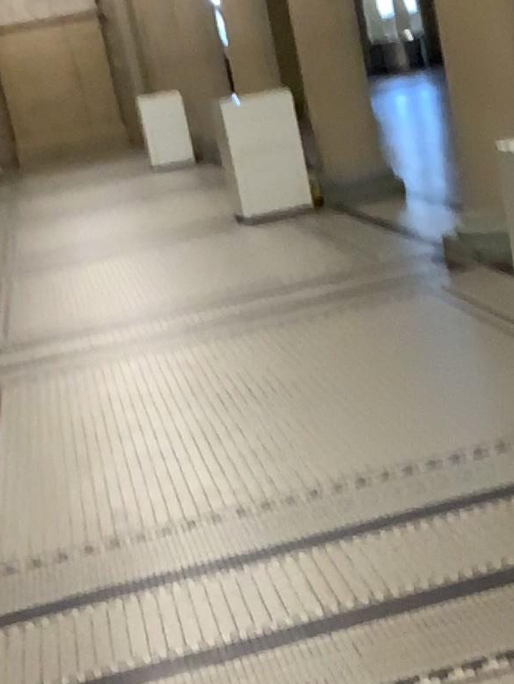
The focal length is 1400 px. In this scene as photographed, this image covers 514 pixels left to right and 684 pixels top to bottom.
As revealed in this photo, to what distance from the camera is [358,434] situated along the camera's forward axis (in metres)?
4.75

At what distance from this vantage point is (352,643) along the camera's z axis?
3.23 m

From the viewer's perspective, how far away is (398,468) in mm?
4359

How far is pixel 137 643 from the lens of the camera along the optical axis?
3494 millimetres
